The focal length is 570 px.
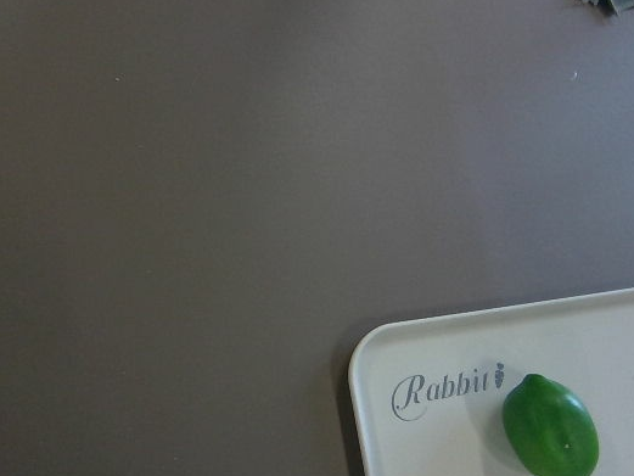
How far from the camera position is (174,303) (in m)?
0.35

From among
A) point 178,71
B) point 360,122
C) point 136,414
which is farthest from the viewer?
point 360,122

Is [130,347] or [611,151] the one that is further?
[611,151]

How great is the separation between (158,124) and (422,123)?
0.638 ft

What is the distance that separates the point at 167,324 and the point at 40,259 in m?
0.08

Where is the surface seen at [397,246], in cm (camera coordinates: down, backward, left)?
(0.6, -40.0, -5.6)

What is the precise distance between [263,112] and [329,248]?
0.349 feet

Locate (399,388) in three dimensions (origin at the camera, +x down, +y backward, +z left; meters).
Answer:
(0.099, -0.373, -0.054)

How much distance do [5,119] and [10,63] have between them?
0.04 metres

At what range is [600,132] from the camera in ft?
1.57

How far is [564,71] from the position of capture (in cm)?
48.6

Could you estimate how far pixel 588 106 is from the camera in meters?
0.48

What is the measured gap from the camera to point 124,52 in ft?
1.24

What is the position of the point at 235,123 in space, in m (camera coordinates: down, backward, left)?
(-0.079, -0.388, 0.056)

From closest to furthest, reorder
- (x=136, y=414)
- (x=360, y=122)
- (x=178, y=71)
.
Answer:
(x=136, y=414) < (x=178, y=71) < (x=360, y=122)

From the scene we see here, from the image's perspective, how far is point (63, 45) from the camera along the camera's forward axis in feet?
1.20

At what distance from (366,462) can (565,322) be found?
0.18 m

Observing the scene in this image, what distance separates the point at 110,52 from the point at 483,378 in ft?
1.10

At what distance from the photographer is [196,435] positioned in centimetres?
33.3

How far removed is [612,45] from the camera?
1.671 feet

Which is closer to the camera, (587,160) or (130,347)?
(130,347)

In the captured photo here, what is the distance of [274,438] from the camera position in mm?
345

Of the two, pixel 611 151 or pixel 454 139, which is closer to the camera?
pixel 454 139
